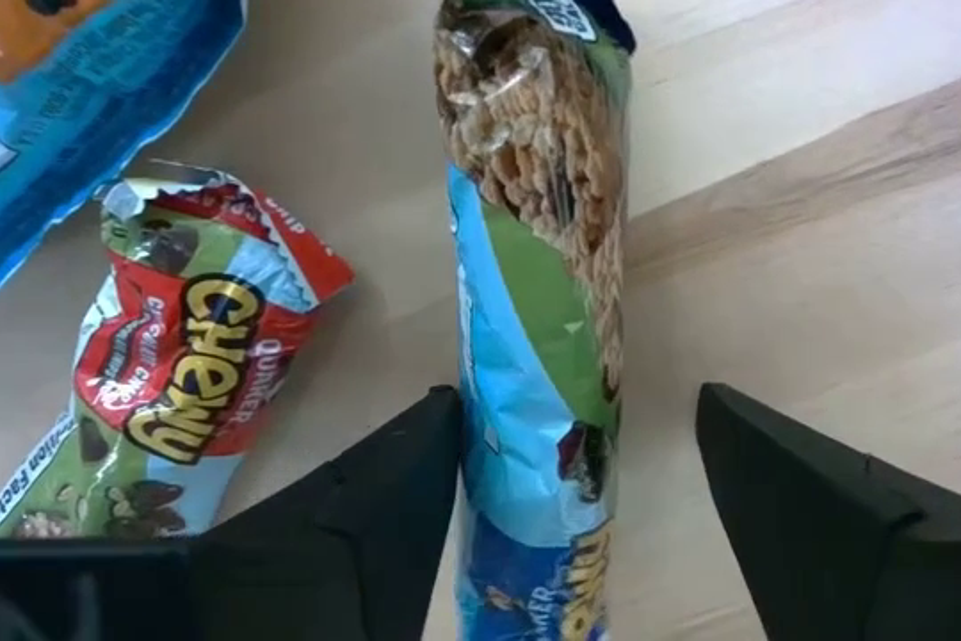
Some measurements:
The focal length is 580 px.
**Should the gripper head left in the camera's view if it wants to get sideways closer to the blue wrapper?
[a] no
[b] yes**
b

**Relative to the blue wrapper, is a leftward gripper move in the camera view a move away from or toward it?
[a] away from
[b] toward**
b

**If objects were handed over in order from the top of the image to the bottom, which of the blue-and-green bar or the blue wrapper would be handed over last?
[a] the blue-and-green bar
[b] the blue wrapper**
a

